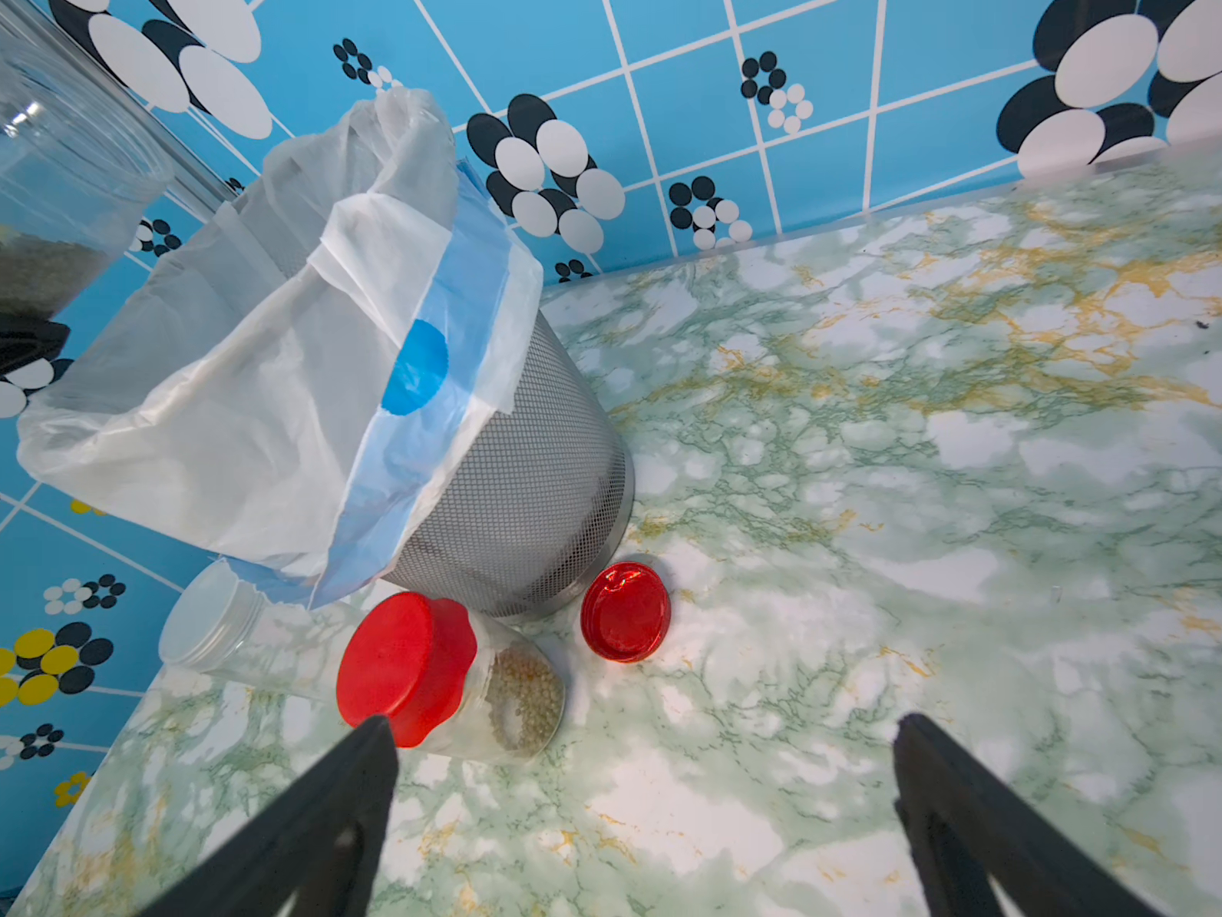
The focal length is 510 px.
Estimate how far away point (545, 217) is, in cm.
60.6
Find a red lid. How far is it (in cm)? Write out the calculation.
Location: (411, 650)
Edges: (346, 649), (463, 685)
Apparent size = √((463 - 346)² + (685 - 649)²) = 122 px
Real size ≈ 6.8 cm
Distance = focal length · real size / apparent size = 510 · 6.8 / 122 = 28.4 cm
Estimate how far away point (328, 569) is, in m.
0.21
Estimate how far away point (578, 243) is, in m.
0.62
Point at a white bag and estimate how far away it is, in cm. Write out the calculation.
Location: (236, 424)
Edges: (165, 533), (480, 187)
Apparent size = √((480 - 165)² + (533 - 187)²) = 468 px
Real size ≈ 19.4 cm
Distance = focal length · real size / apparent size = 510 · 19.4 / 468 = 21.1 cm
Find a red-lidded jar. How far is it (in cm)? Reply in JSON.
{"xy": [461, 683], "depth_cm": 26.9}
